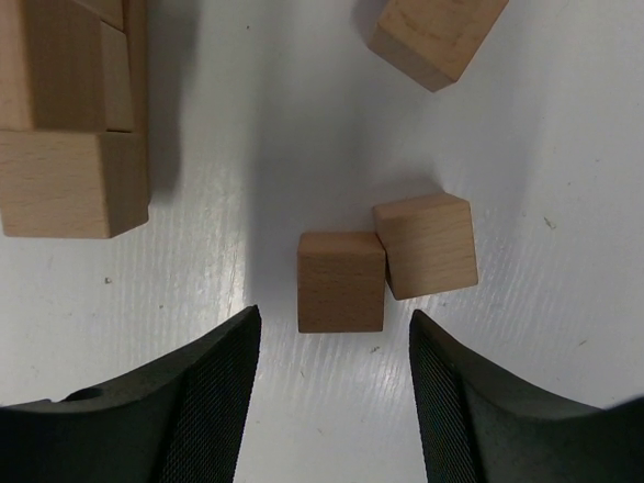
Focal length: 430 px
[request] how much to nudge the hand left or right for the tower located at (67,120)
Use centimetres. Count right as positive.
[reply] -6.0
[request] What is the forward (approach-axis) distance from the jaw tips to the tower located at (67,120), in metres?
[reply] 0.007
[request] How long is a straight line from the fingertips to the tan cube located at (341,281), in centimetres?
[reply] 1.4
